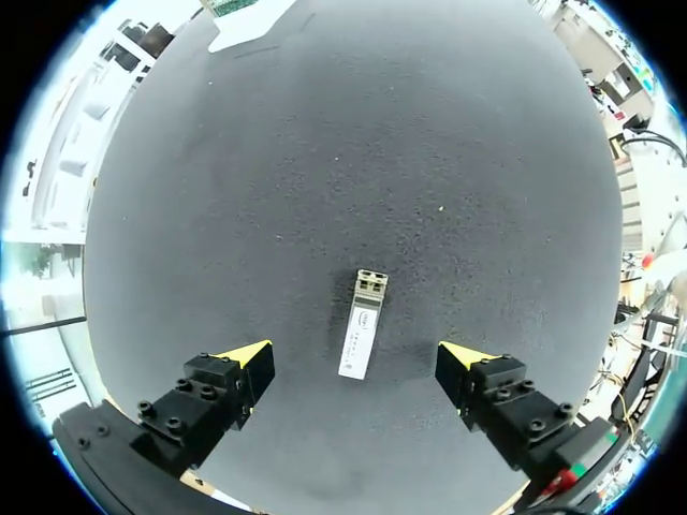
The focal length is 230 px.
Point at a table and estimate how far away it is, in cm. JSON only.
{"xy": [429, 129], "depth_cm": 11.0}
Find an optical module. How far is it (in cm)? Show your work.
Location: (364, 325)
Endpoints: (348, 321), (377, 328)
Size in the image = sqrt((377 - 348)^2 + (328 - 321)^2) = 30 px
Actual size: about 1.4 cm
Depth = focal length * actual size / size in the image = 230 * 1.4 / 30 = 10.7 cm
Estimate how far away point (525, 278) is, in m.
0.104
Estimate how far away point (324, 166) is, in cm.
11.6
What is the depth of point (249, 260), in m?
0.120
